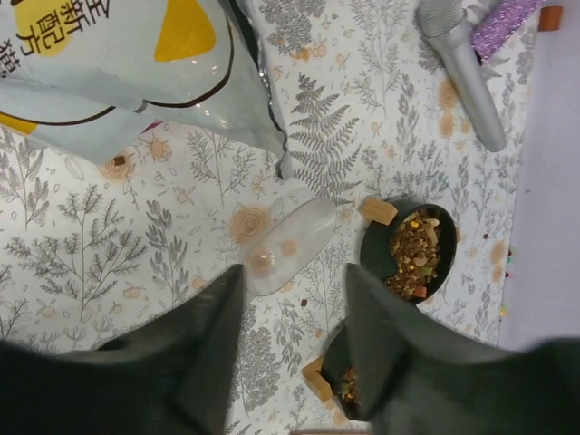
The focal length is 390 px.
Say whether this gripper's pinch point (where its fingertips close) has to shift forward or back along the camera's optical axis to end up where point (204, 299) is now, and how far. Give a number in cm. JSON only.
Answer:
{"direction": "back", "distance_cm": 4.5}

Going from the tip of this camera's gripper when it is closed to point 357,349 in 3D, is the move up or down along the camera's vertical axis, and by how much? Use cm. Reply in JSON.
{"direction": "down", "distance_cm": 2.1}

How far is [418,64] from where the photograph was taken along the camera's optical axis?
0.470 m

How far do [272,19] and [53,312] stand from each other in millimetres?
329

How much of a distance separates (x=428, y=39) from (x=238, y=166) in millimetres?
269

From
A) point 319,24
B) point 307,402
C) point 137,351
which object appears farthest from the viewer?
point 307,402

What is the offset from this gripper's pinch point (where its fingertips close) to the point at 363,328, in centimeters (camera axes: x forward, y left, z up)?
(-4.0, -1.9, -1.1)

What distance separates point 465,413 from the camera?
0.051 metres

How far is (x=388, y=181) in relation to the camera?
19.22 inches

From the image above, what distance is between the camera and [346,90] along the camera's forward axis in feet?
1.406

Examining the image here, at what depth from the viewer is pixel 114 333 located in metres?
0.366

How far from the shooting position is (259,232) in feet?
1.364

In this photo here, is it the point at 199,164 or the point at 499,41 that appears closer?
the point at 199,164

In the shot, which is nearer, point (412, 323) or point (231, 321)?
point (412, 323)

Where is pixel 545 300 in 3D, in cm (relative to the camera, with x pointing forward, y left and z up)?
(64.2, -42.8, -13.9)

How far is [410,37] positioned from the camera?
45.5cm

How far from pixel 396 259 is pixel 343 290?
8.2 cm

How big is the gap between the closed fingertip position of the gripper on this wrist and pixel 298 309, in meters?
0.328

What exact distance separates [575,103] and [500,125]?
0.138 m

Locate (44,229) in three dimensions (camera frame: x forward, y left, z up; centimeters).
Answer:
(32.0, 19.9, -1.0)

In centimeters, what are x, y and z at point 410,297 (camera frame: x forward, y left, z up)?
(48.6, -15.0, -10.0)

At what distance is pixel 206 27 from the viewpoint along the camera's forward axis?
110mm

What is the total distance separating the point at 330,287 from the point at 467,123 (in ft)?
0.967

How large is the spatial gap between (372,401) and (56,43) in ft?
0.467

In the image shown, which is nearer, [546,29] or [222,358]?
[222,358]

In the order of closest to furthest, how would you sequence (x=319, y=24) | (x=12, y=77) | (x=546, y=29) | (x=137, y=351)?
(x=137, y=351), (x=12, y=77), (x=319, y=24), (x=546, y=29)

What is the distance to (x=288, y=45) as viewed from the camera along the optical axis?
38.6 cm
